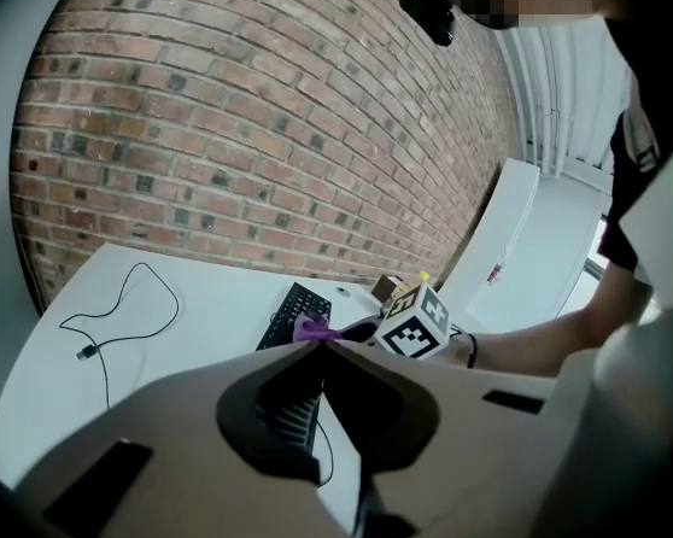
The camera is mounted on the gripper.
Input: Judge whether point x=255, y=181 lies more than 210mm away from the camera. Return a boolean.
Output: True
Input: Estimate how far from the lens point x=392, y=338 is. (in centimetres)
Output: 21.4cm.
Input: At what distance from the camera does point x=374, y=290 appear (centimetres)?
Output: 76.0cm.
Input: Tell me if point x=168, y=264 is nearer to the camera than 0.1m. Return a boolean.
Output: False
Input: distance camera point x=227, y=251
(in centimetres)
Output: 45.5cm.
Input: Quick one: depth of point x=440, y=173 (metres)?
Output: 0.732m.
